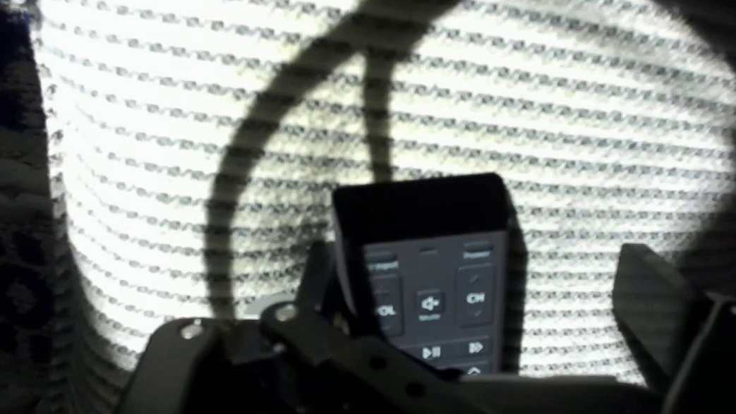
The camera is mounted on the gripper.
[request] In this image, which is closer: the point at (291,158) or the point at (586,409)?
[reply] point at (586,409)
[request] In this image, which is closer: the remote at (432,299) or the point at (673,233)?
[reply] remote at (432,299)
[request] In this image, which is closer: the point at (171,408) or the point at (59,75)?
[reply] point at (171,408)
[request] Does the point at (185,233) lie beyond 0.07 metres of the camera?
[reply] yes
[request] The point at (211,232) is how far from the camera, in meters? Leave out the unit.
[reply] 0.14
